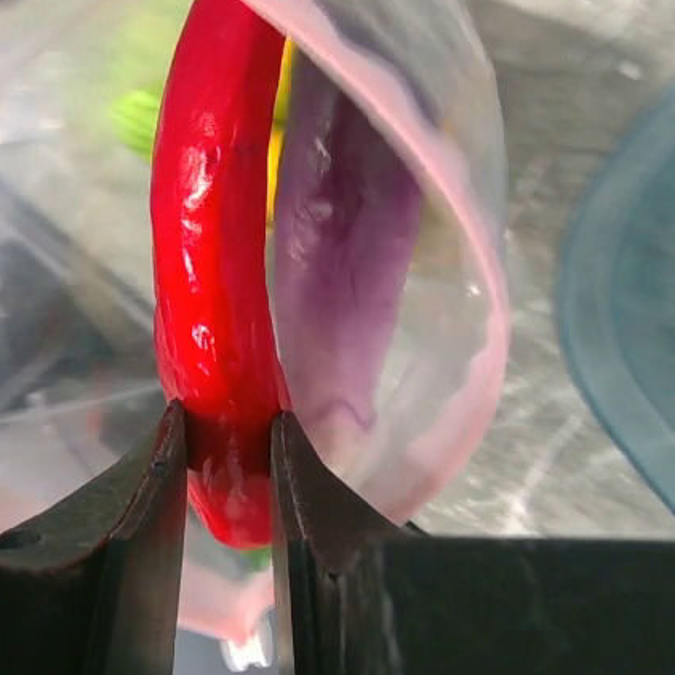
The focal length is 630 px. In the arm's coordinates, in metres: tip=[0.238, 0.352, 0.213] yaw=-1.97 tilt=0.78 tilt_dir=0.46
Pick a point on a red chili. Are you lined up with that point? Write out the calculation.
Red chili: pixel (210, 165)
Spot straight below the gripper: (229, 423)
Offset right in the image: about 0.004 m
Offset up in the image: about 0.060 m
Image right, in the arm's axes = (cos(yaw), sin(yaw)) = (cos(-1.97), sin(-1.97)) = (-0.389, -0.921)
Image up, in the arm's axes = (-sin(yaw), cos(yaw)) = (0.921, -0.389)
Move = offset right * image right + offset up * image up = 0.004 * (-0.389, -0.921) + 0.060 * (0.921, -0.389) = (0.054, -0.027) m
Goal = tip + move = (0.238, 0.352) + (0.054, -0.027) = (0.292, 0.325) m
Length of the move = sqrt(0.054^2 + (-0.027)^2) = 0.060 m
Lined up (within 0.02 m)? 0.060 >= 0.02, so no
